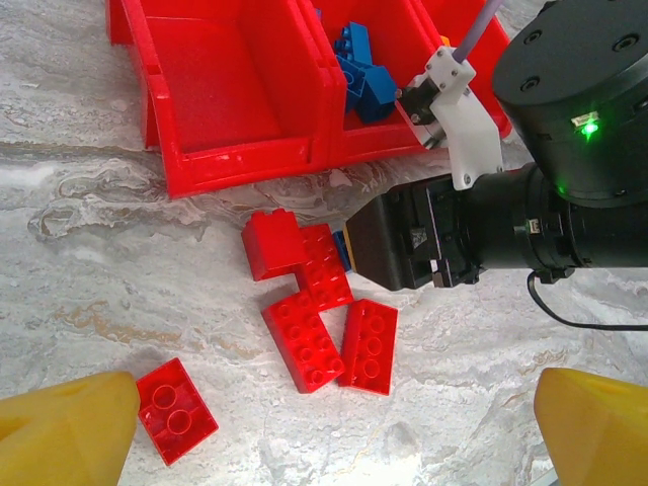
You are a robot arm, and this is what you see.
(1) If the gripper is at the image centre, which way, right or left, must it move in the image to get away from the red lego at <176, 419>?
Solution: right
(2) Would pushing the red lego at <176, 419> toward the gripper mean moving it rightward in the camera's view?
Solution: yes
